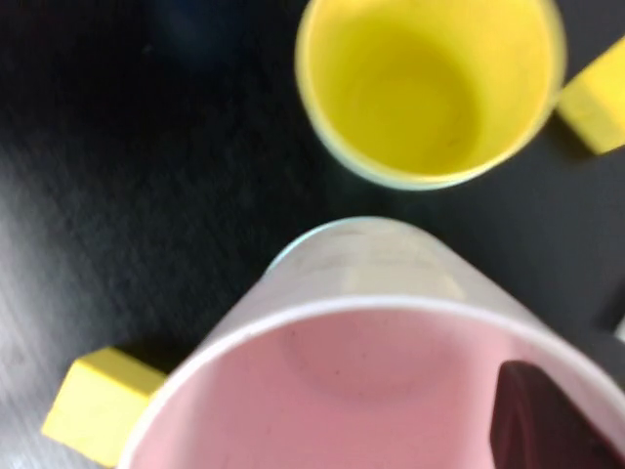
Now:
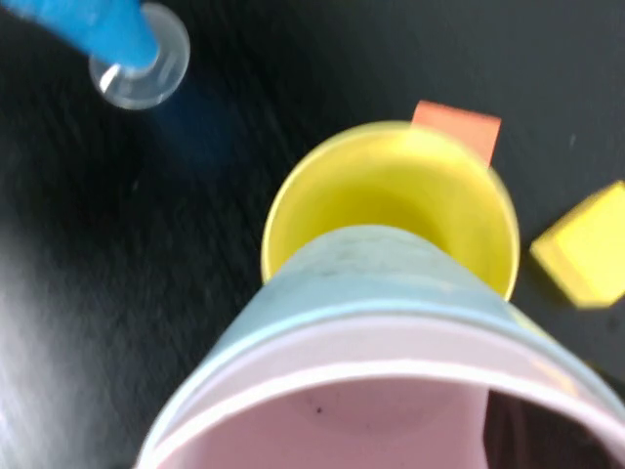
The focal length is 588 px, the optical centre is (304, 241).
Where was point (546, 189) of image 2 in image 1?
[577, 39]
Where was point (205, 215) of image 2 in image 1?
[227, 72]
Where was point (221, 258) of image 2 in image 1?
[245, 116]
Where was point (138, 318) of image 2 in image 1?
[163, 177]
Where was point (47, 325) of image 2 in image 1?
[70, 186]
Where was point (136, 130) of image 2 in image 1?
out of view
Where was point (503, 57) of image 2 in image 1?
out of view
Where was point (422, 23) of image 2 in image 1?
out of view
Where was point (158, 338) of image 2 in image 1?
[185, 197]
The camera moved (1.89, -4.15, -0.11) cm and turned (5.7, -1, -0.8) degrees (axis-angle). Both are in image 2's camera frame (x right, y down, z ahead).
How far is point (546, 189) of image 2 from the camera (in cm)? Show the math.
Same point in image 1: (577, 39)
Lens distortion: small
Corrected for the turn = (577, 39) rotated by (-5.7, 1, 0.8) degrees = (584, 105)
Parallax in y = 105 - 189 = -84 px
Pixels from centre = 105 - 241 = -136 px
Depth = (focal length × move down - pixels from centre × move ahead) / parallax = (588 × (-4.15) - (-136) × (-0.11)) / (-84) = (-2440.2 - 14.96) / (-84) = -2455.16 / (-84) = 29.2 cm
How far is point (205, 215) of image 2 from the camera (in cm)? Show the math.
Same point in image 1: (227, 72)
Lens distortion: small
Corrected for the turn = (227, 72) rotated by (-5.7, 1, 0.8) degrees = (241, 133)
Parallax in y = 133 - 215 = -82 px
Pixels from centre = 133 - 241 = -108 px
Depth = (focal length × move down - pixels from centre × move ahead) / parallax = (588 × (-4.15) - (-108) × (-0.11)) / (-82) = (-2440.2 - 11.88) / (-82) = -2452.08 / (-82) = 29.9 cm
